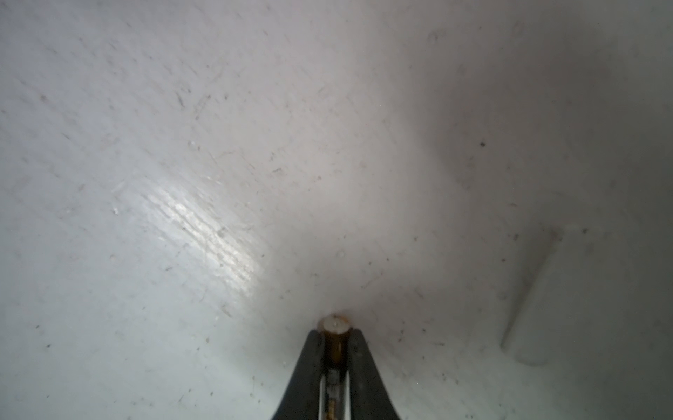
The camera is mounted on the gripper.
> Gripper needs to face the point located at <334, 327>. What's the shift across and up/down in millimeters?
1mm right / 8mm up
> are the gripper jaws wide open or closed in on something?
The dark jaws are closed in around a thin brownish rod-like item.
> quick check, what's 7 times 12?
7 times 12 is 84.
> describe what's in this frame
A scuffed, glossy white surface with a bright glare patch, a dark two-fingered gripper around a thin brownish rod-like item at the bottom, and a blurry pale oblong object on the right.
